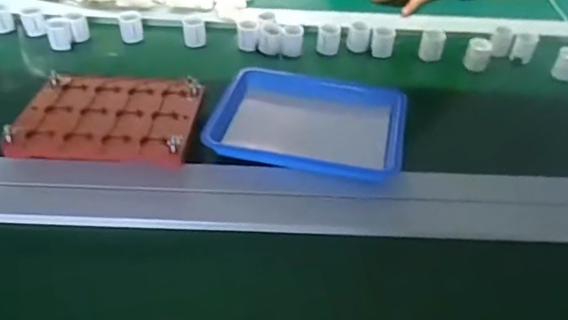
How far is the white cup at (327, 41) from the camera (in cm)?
76.5
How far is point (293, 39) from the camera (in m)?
0.75
